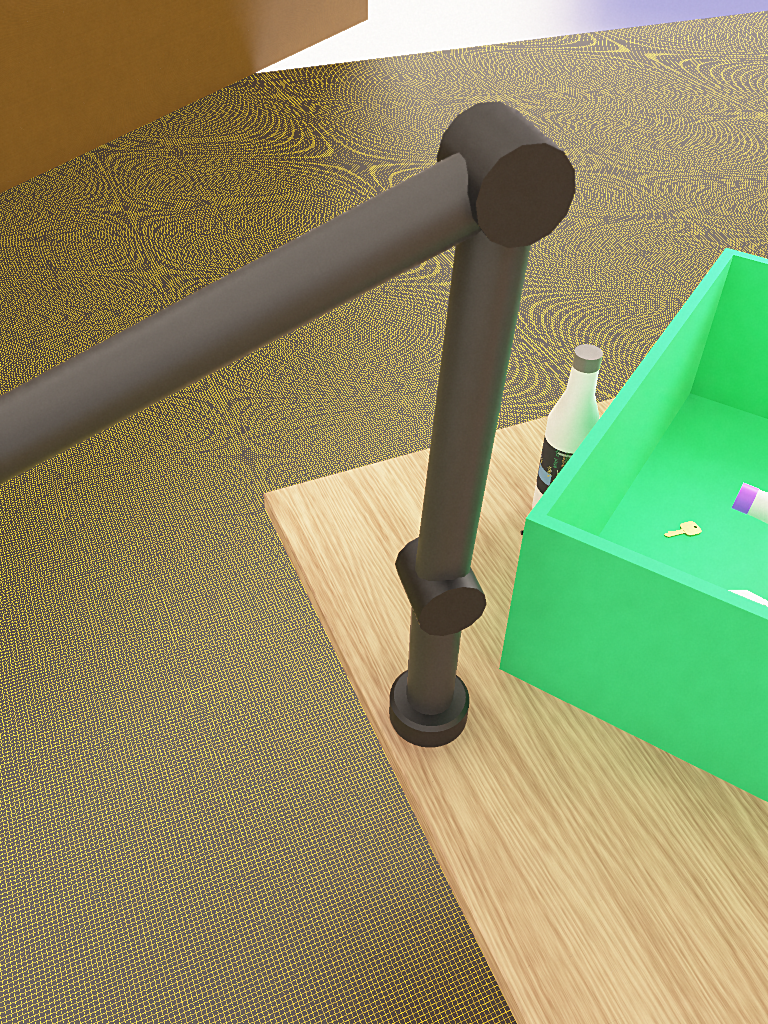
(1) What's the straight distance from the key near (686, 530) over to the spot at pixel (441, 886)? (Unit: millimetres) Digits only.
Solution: 893
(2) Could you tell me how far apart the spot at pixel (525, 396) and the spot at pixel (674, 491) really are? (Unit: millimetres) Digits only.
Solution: 1613
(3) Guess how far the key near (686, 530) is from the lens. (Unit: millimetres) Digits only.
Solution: 1066
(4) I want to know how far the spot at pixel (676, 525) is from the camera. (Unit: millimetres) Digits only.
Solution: 1077
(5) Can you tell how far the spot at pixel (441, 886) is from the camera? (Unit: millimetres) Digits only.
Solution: 1607
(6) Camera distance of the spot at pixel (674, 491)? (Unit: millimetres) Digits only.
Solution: 1122
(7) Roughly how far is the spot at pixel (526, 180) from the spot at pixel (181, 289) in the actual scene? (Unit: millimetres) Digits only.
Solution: 2838
